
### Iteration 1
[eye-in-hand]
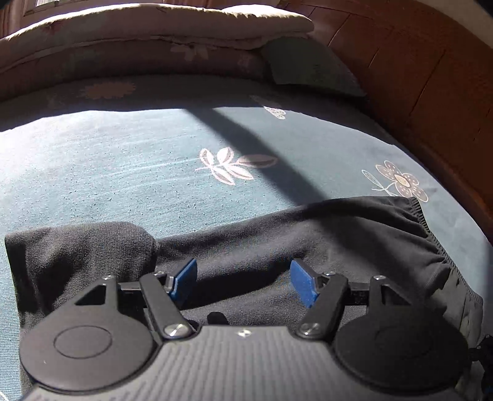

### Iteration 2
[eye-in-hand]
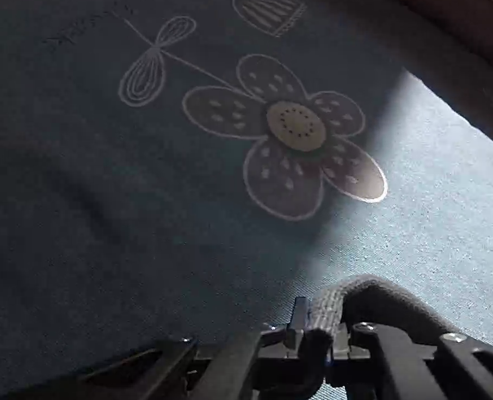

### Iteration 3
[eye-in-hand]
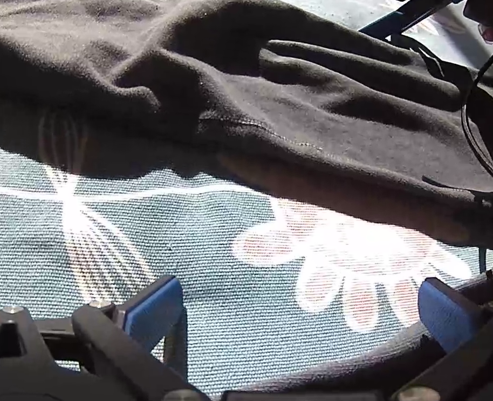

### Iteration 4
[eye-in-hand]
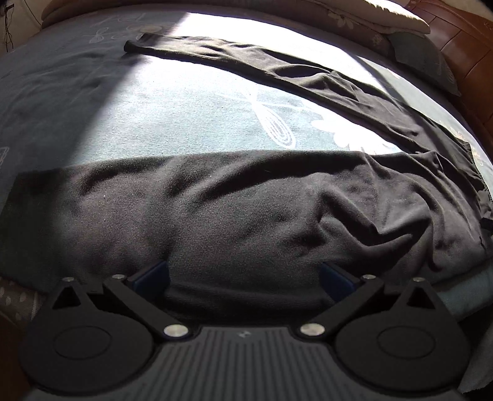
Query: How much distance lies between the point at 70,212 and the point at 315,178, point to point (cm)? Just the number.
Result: 21.8
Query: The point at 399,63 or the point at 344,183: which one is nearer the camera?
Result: point at 344,183
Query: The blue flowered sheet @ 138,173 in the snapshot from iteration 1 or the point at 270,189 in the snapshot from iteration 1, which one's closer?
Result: blue flowered sheet @ 138,173 in the snapshot from iteration 1
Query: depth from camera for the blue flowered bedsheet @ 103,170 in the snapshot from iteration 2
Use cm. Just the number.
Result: 24.6
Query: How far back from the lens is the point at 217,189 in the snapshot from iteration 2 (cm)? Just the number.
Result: 26.3
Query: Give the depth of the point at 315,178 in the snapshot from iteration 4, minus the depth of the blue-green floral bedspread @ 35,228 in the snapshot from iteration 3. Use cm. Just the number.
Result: 5.6
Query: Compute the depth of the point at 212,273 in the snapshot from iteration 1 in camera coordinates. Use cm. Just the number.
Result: 18.2
